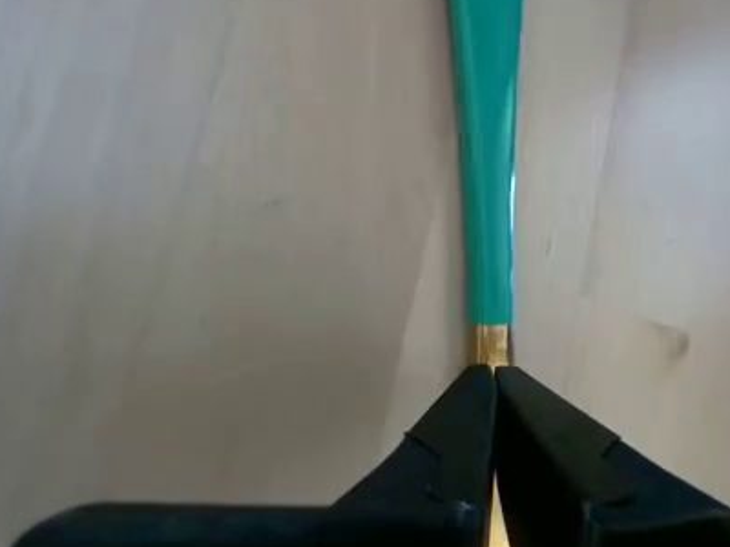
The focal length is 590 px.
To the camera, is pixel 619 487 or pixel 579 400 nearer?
pixel 619 487

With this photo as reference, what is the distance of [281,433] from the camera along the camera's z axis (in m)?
0.105

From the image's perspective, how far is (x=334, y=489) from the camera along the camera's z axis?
0.359ft

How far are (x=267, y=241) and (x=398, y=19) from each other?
5.3 cm

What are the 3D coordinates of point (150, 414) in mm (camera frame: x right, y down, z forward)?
(-33, 22, 94)

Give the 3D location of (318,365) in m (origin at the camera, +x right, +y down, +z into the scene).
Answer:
(-0.008, 0.017, 0.109)

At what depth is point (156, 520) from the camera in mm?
36

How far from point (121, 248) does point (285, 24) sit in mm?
49

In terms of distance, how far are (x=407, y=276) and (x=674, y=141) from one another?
101 millimetres

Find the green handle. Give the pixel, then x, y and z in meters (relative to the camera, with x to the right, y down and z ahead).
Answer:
(482, 159), at (0.025, -0.024, 0.124)

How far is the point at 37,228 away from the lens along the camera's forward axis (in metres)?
0.088

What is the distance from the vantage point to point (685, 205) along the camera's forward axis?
16.7 centimetres

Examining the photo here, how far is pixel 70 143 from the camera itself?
9.0cm

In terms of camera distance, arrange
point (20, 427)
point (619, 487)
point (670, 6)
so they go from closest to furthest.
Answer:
point (619, 487) → point (20, 427) → point (670, 6)

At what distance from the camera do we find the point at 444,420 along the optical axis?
3.12 inches

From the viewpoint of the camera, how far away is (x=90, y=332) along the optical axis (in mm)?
91

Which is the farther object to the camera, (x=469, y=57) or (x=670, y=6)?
(x=670, y=6)

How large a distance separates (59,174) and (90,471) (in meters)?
0.044
